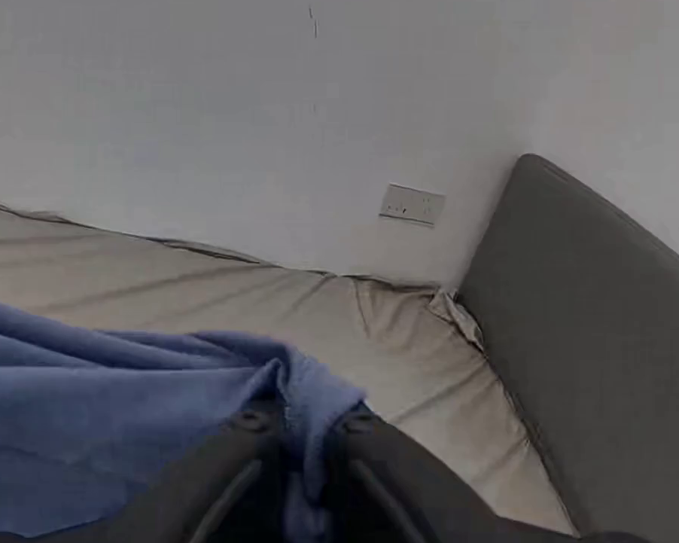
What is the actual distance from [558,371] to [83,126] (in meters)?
1.246

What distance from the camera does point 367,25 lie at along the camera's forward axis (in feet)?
2.854

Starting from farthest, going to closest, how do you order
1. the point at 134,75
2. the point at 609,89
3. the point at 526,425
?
the point at 609,89
the point at 526,425
the point at 134,75

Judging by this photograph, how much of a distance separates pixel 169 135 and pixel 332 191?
0.438 m

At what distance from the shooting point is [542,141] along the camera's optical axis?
1.110 metres

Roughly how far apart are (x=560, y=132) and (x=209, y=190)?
1.001 metres

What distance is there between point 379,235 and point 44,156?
3.069 ft

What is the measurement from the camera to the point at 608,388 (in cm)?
72.0

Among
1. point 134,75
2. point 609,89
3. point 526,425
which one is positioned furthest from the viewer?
point 609,89

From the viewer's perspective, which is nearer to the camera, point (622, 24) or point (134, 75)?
point (134, 75)

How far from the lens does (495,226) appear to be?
1173 mm

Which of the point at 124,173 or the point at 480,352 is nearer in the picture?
the point at 124,173

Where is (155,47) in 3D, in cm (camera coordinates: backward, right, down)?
(-81.1, -41.2, -49.8)

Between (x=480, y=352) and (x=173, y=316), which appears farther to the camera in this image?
(x=480, y=352)

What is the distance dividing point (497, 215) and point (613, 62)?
590 mm

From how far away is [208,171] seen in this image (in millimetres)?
1008

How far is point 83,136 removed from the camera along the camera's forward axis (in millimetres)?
889

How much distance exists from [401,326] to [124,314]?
68.6 centimetres

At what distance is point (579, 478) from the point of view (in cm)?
72.7

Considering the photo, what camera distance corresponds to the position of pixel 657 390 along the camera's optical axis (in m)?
0.610

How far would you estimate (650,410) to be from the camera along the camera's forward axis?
0.613 m

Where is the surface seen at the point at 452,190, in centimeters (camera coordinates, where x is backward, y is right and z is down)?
(-115.8, 31.9, -21.9)

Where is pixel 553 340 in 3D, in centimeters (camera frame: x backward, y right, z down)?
(-89.3, 48.3, 16.3)
